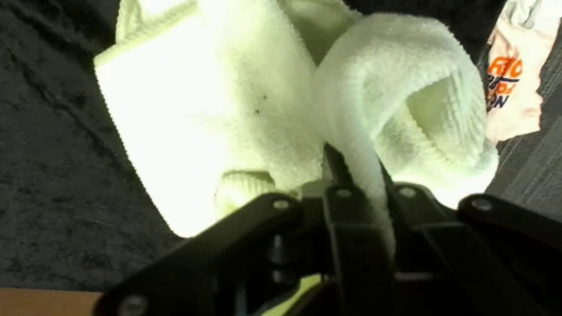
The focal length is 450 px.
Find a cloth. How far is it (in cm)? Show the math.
Pixel: (210, 80)
Edges: (106, 105), (471, 63)
Apparent size = √((471 − 106)² + (105 − 63)²) = 367 px
Physical size ≈ 16.2 cm
Depth = focal length × physical size ÷ apparent size = 450 × 16.2 ÷ 367 = 19.9 cm
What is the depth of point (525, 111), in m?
1.290
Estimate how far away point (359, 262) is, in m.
0.091
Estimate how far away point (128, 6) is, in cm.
19.5
